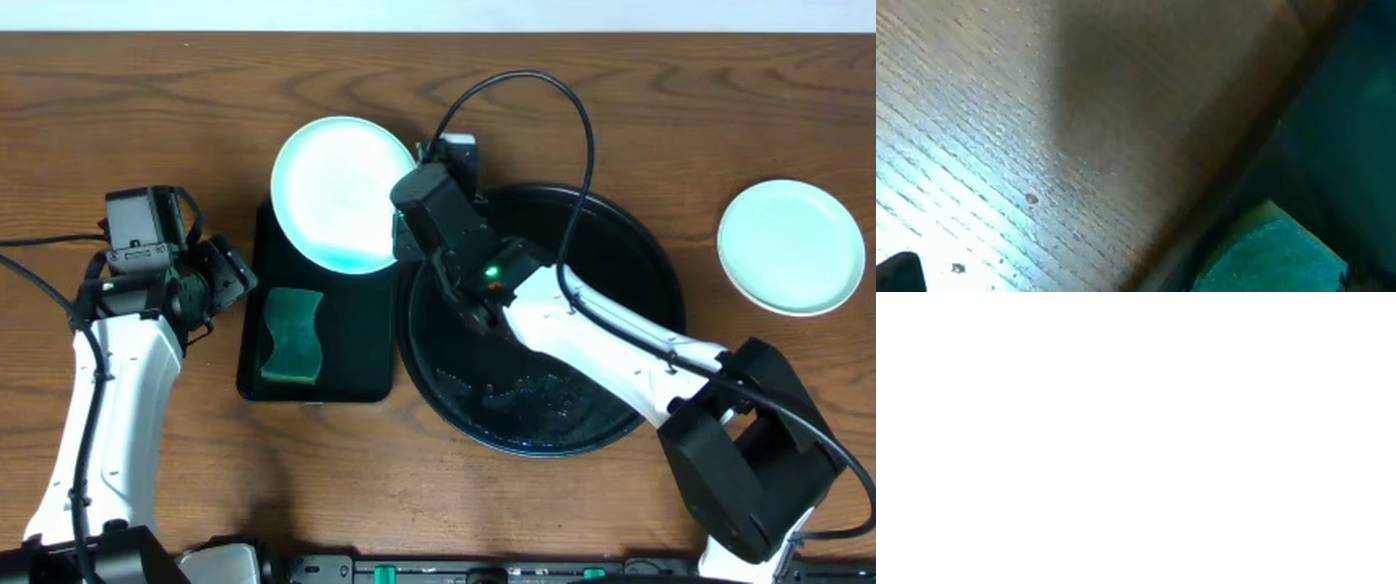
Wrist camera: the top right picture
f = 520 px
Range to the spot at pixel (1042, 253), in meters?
0.207 m.
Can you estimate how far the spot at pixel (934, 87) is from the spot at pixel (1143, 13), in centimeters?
8.5 cm.
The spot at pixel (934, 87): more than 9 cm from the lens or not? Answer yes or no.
Yes.
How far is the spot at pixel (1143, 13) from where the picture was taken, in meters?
0.203 m.
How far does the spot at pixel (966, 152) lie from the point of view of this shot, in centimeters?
19.9 cm.
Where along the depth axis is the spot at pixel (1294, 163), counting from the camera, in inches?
8.5 in.
